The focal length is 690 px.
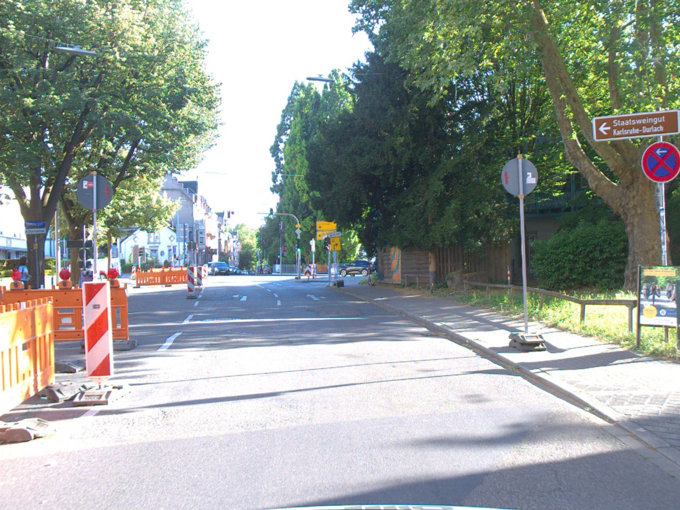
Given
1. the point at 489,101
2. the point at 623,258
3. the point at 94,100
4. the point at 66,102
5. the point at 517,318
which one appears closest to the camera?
the point at 517,318

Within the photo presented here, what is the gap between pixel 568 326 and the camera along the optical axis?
1314cm

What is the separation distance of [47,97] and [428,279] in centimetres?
1739

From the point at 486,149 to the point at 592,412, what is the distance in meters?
24.8

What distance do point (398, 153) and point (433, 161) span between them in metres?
2.73

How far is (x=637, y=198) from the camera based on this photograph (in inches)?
835

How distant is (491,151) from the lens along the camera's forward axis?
96.5ft

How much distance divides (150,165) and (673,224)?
3087 centimetres

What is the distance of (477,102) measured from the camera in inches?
1164

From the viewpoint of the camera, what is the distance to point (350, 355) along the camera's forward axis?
10723 millimetres

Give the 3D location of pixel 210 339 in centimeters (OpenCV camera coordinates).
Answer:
(-246, 153, 1318)

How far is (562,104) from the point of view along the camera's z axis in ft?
76.0

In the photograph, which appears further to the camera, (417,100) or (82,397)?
(417,100)

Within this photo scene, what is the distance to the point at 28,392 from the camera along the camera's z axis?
23.6ft

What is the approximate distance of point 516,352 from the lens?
403 inches

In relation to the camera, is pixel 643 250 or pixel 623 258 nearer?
pixel 643 250

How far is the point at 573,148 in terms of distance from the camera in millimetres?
22906

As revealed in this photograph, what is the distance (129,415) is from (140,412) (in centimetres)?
11

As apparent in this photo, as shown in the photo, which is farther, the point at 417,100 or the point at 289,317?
the point at 417,100

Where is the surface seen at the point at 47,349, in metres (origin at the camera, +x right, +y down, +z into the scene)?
(-3.35, 1.03, 7.98)

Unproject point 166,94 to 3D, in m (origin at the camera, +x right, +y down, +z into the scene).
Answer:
(-7.28, -6.40, 29.02)

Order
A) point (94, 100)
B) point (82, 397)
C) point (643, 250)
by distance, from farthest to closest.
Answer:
point (94, 100)
point (643, 250)
point (82, 397)

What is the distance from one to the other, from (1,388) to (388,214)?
2776 centimetres
